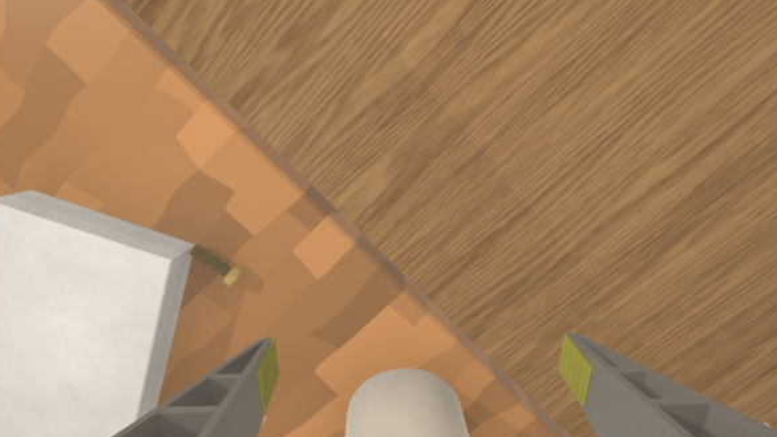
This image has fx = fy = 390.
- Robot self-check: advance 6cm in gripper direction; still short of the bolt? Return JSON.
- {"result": true}
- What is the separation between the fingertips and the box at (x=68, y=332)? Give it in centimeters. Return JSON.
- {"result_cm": 21}
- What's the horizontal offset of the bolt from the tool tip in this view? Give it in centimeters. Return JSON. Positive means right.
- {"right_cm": -10}
